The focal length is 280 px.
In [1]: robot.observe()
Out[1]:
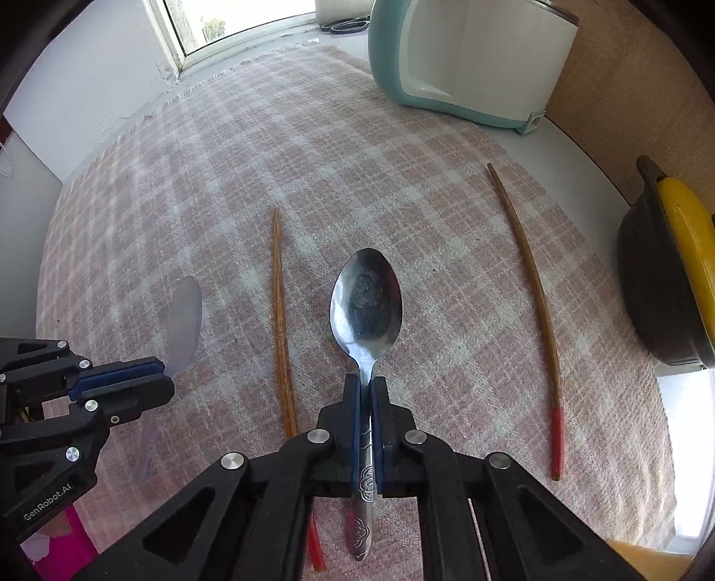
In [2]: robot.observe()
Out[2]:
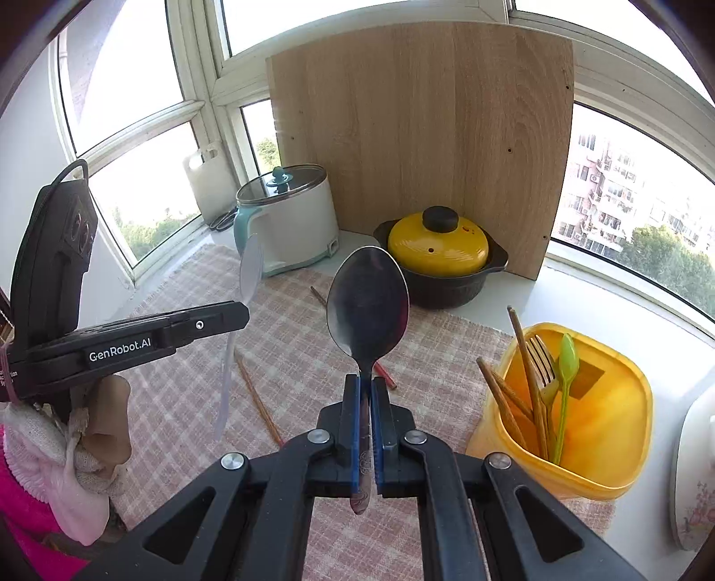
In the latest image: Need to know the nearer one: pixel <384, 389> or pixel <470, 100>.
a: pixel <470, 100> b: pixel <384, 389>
b: pixel <384, 389>
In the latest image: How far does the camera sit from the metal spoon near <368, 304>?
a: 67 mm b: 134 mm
b: 134 mm
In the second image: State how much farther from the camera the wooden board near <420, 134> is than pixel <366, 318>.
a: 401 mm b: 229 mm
b: 229 mm
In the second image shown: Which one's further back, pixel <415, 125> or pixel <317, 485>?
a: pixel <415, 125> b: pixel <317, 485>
a: pixel <415, 125>
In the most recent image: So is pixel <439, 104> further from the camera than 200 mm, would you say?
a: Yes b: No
a: Yes
